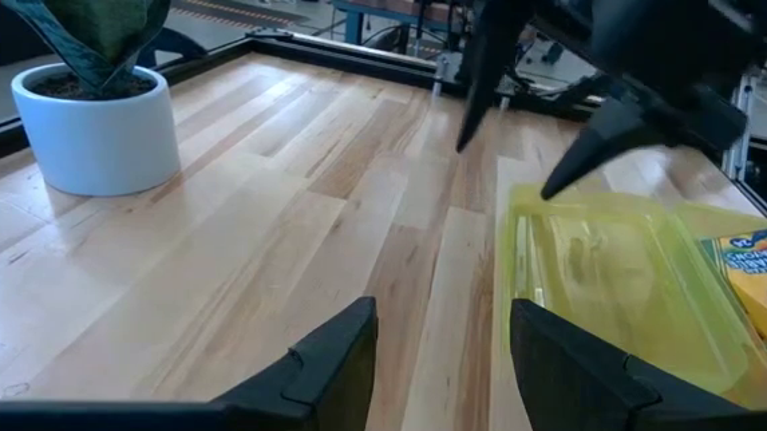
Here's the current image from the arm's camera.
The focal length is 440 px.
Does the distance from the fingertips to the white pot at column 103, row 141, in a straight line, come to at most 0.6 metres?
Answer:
Yes
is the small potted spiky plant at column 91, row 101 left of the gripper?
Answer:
Yes
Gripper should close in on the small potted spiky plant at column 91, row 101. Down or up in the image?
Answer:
up
